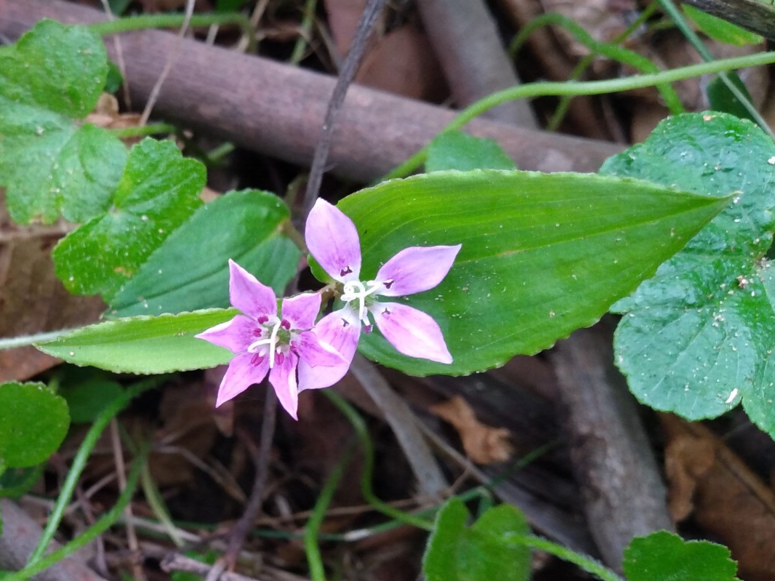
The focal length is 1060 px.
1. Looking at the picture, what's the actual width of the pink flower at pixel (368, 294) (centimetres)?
2.5 centimetres or so.
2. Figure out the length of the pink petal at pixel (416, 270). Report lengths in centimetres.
1.3 centimetres or so.
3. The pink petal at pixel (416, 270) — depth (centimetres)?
It's about 14.6 centimetres away.
